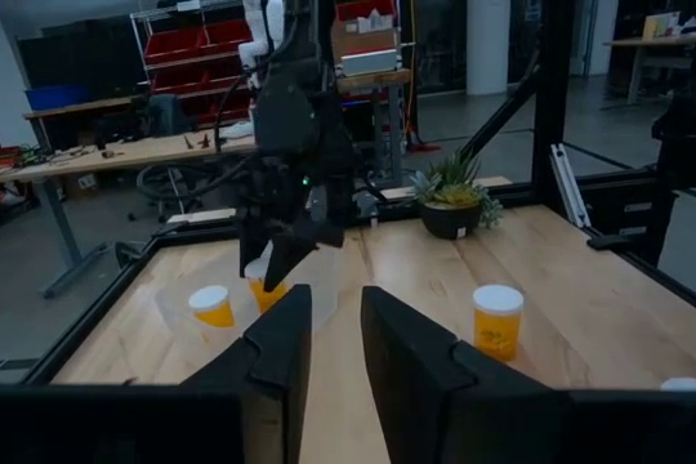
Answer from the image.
The off-center distance of the pale yellow bottle seen at 498,300 from the gripper centerline is 7.0 inches to the right.
Ignoring sideways offset, the pale yellow bottle seen at 498,300 is ahead of the fingertips along the gripper's axis by 10.4 inches.
